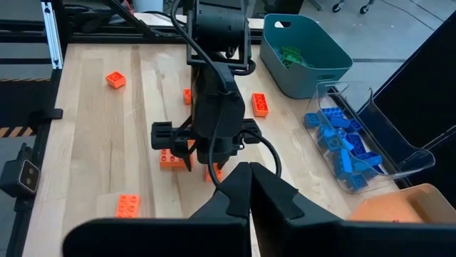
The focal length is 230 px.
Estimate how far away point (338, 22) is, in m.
3.195
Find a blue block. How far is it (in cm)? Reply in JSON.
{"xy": [353, 138], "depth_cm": 56.1}
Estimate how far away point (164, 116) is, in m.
0.532
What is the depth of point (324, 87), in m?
0.631
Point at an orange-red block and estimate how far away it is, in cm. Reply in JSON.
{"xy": [258, 99], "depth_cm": 59.7}
